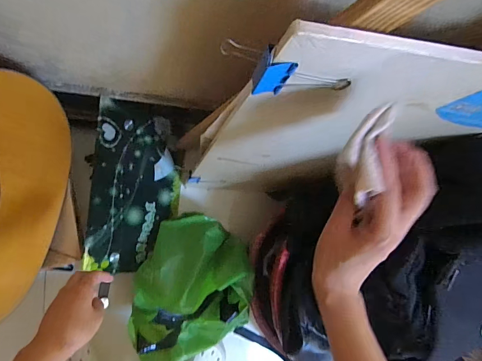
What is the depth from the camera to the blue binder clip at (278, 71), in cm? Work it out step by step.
Opposite edges: (220, 47), (351, 84)
Real size parallel to the image plane ~ 11.8 cm
Size in pixels = sqrt((351 - 220)**2 + (84 - 47)**2) = 136 px
Focal length ~ 340 px
Distance = focal length * real size / size in pixels = 340 * 11.8 / 136 = 29.5 cm
